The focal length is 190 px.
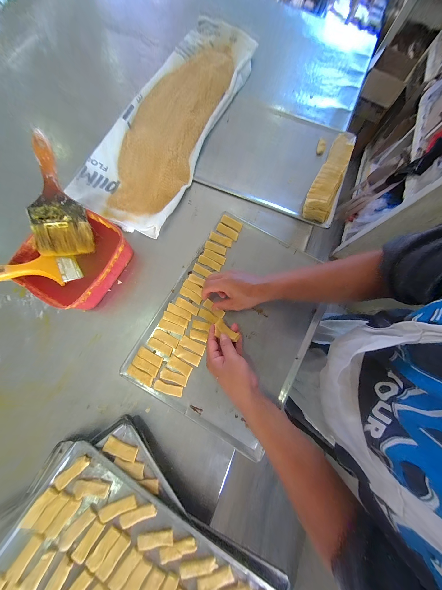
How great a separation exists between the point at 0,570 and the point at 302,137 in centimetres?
108.4

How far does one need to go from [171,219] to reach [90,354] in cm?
36.2

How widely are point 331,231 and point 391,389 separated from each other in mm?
1509

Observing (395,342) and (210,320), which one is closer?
(395,342)

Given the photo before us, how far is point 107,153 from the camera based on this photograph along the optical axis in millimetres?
495

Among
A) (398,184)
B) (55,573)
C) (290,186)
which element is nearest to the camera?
(55,573)

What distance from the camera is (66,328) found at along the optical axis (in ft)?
1.33

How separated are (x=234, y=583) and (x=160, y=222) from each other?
67.5 centimetres

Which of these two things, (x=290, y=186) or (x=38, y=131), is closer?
(x=38, y=131)

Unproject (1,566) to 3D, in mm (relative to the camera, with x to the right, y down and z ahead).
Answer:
(-327, 405, 279)

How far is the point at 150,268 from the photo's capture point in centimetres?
45.1

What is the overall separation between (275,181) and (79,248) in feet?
1.71

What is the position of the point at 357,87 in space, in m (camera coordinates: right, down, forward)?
(0.458, -0.693, 0.626)

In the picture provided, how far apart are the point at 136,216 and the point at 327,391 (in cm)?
55.3

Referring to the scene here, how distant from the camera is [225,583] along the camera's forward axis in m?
0.30

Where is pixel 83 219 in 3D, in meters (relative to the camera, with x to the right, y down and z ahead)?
(-0.284, -0.155, 0.385)

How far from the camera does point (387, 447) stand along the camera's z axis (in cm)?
18.6

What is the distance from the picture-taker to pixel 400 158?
1038mm

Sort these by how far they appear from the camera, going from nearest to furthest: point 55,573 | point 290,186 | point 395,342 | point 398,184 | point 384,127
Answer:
point 395,342, point 55,573, point 290,186, point 398,184, point 384,127

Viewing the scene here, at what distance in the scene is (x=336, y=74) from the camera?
635 millimetres

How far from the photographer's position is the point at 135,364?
1.272 feet

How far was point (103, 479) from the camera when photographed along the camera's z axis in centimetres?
31.4

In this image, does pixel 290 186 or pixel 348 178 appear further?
pixel 348 178
